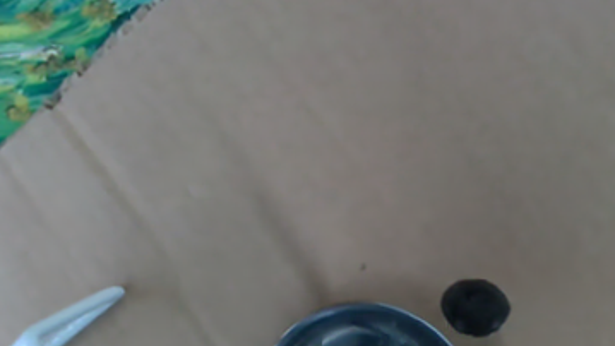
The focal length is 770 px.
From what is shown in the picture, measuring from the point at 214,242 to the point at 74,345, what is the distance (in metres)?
0.07

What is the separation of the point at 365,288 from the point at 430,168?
0.05 metres

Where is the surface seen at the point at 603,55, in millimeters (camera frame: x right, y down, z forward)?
(96, -38, 248)

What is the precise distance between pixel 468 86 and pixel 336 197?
0.198 feet

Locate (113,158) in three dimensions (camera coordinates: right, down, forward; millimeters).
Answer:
(-72, -5, 296)

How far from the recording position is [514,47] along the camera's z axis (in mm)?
255

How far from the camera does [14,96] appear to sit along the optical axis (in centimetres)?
31.1

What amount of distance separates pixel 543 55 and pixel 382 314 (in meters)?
0.10

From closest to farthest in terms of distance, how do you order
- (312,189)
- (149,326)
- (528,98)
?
(528,98) → (312,189) → (149,326)

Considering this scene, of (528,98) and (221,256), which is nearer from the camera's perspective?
(528,98)

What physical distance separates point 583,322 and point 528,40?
9.7 centimetres

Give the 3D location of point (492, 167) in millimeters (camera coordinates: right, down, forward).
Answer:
(63, -2, 260)

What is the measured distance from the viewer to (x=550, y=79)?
25.3 cm

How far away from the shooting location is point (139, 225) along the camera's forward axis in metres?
0.29

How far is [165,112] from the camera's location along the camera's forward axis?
289mm

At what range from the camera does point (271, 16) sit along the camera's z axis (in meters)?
0.28

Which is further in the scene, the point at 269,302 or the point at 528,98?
the point at 269,302

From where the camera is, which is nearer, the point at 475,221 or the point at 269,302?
the point at 475,221

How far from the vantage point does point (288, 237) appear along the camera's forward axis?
0.28m

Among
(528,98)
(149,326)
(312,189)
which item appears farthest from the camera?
(149,326)

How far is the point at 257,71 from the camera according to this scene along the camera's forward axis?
27.9 centimetres

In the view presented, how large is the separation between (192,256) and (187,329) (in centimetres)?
2.9

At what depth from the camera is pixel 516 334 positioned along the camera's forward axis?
26.3 cm
